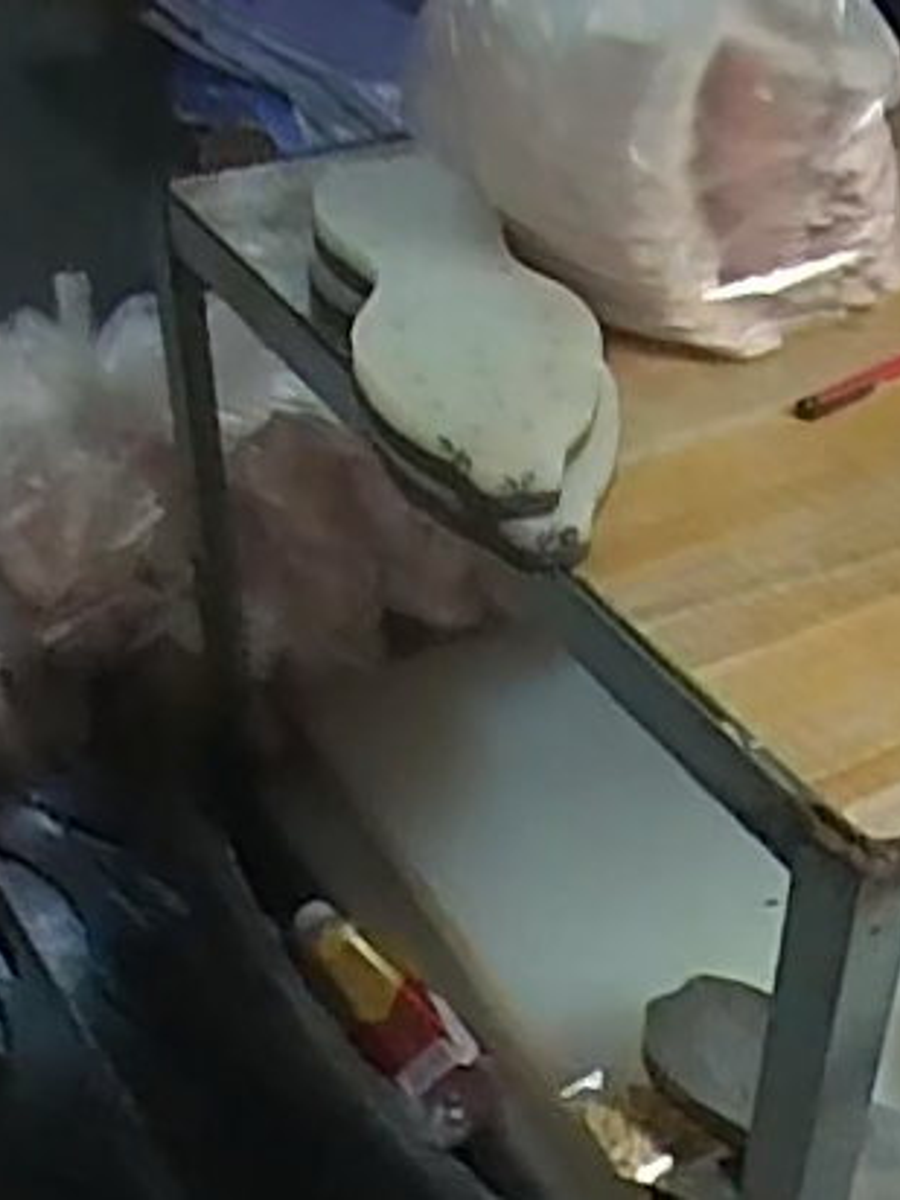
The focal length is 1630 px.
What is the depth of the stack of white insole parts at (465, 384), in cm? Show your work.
Endpoints: (310, 189), (606, 490)
True span ≈ 18.0 cm
Apparent span = sqrt((606 - 310)^2 + (490 - 189)^2) = 422 px
Depth = focal length * true span / apparent span = 1630 * 18.0 / 422 = 69.5 cm
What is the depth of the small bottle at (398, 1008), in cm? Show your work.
Endpoints: (293, 915), (475, 1124)
True span ≈ 16.4 cm
Apparent span = sqrt((475 - 293)^2 + (1124 - 915)^2) = 277 px
Depth = focal length * true span / apparent span = 1630 * 16.4 / 277 = 96.5 cm
